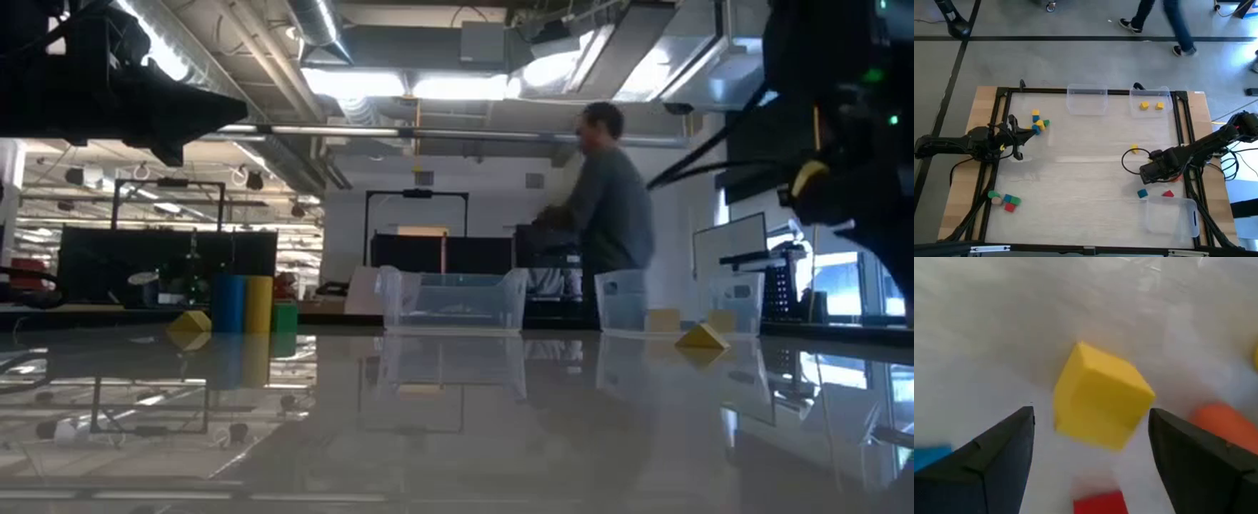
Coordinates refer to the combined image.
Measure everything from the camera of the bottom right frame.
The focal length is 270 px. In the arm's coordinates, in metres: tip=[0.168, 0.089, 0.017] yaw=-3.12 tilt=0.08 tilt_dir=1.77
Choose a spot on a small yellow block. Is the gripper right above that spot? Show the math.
Small yellow block: pixel (1100, 396)
Going straight down, the gripper lands at: (1096, 418)
Offset right in the picture ≈ 0.000 m
Offset up in the picture ≈ 0.013 m
Picture right, in the arm's axes = (cos(yaw), sin(yaw)) = (cos(-3.12), sin(-3.12)) = (-1.000, -0.022)
Picture up, in the arm's axes = (-sin(yaw), cos(yaw)) = (0.022, -1.000)
Move = offset right × picture right + offset up × picture up = 0.000 × (-1.000, -0.022) + 0.013 × (0.022, -1.000) = (0.000, -0.013) m
New position = tip + move = (0.168, 0.089) + (0.000, -0.013) = (0.168, 0.076) m
Distance to move = √(0.000² + (-0.013)²) = 0.013 m
Lined up (within 0.02 m)? 0.013 < 0.02, so yes
